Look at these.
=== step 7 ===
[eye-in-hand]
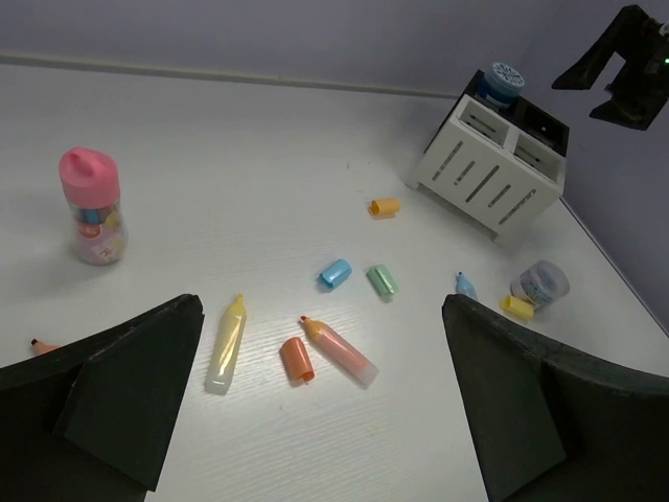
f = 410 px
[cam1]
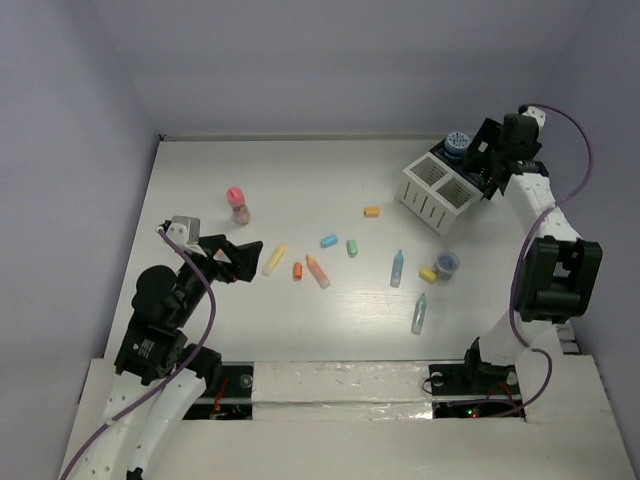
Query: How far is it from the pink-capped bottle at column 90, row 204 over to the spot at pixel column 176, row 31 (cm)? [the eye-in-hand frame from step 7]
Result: 39.7cm
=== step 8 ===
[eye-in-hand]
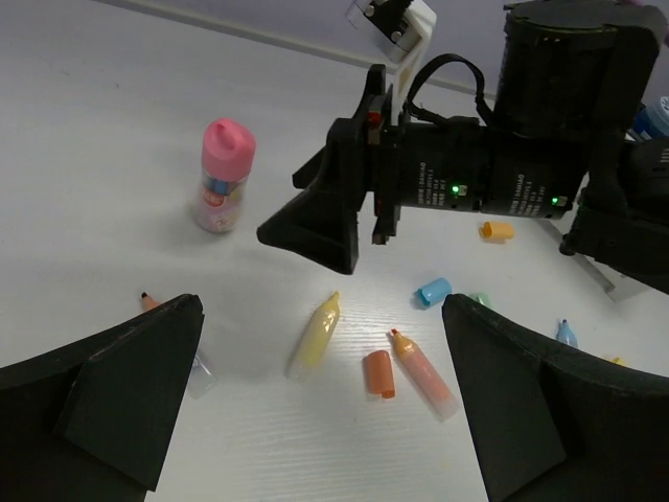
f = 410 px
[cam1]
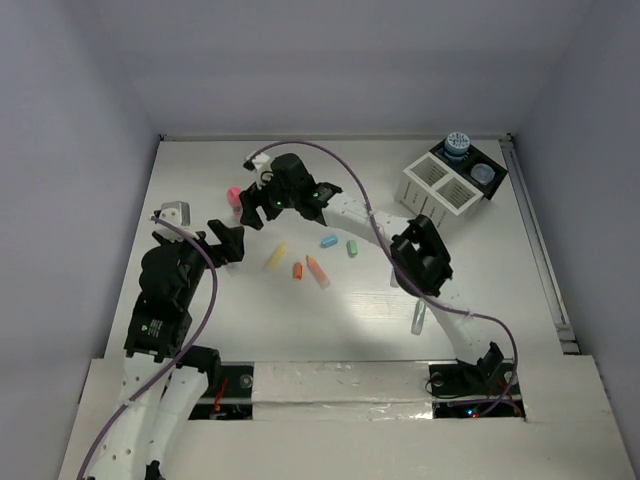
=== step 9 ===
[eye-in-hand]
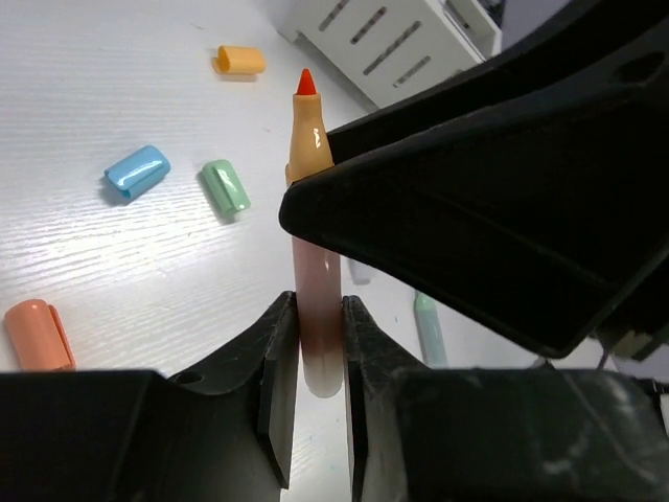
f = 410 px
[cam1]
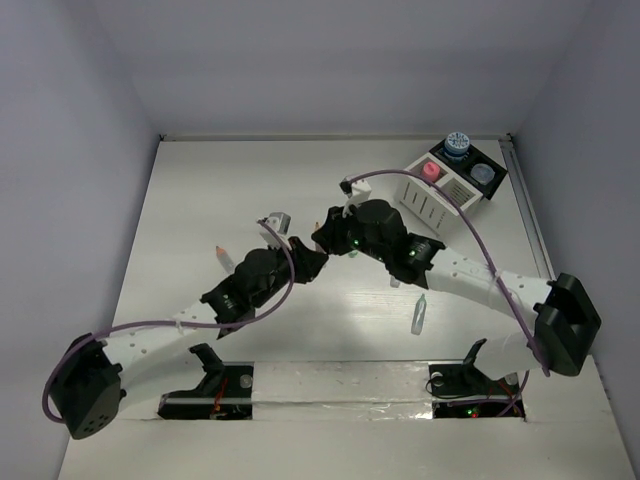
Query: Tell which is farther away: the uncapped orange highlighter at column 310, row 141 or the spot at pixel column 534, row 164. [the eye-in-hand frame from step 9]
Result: The uncapped orange highlighter at column 310, row 141
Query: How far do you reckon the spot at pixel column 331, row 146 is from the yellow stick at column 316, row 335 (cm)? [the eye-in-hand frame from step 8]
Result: 21.7cm
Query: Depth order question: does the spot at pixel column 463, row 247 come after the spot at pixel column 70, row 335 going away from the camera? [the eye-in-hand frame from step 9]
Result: No
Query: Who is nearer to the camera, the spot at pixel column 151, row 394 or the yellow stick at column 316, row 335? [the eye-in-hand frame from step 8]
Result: The spot at pixel column 151, row 394
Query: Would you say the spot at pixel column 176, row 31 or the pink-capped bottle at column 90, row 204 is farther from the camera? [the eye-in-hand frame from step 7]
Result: The spot at pixel column 176, row 31
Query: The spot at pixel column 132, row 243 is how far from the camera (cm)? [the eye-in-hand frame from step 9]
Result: 26.9cm
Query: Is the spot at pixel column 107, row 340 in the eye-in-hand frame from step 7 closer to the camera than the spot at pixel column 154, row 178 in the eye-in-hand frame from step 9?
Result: Yes
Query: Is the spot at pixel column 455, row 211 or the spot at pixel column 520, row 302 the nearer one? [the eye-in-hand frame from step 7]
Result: The spot at pixel column 520, row 302
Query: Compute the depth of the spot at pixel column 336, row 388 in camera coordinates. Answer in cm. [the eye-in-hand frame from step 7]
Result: 42.1cm
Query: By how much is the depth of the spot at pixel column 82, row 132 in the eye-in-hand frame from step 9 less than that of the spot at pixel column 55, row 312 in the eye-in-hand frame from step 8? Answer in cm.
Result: 6.0cm
